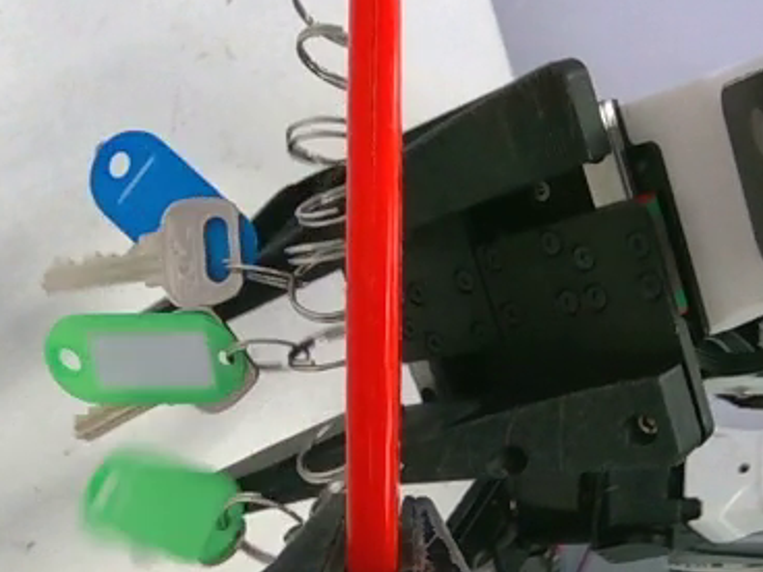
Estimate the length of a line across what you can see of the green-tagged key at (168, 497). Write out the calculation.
True size ~ 2.2 cm
Opposite edges: (153, 550), (179, 460)
Apparent size = sqrt((179 - 153)**2 + (550 - 460)**2) = 94 px
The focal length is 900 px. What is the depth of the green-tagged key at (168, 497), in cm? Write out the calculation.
Depth = focal length * true size / apparent size = 900 * 2.2 / 94 = 21.1 cm
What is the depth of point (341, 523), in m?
0.123
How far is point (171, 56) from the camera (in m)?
0.428
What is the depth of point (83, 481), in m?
0.368
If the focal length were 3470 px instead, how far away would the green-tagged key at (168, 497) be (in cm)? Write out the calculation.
Depth = focal length * true size / apparent size = 3470 * 2.2 / 94 = 81.2 cm
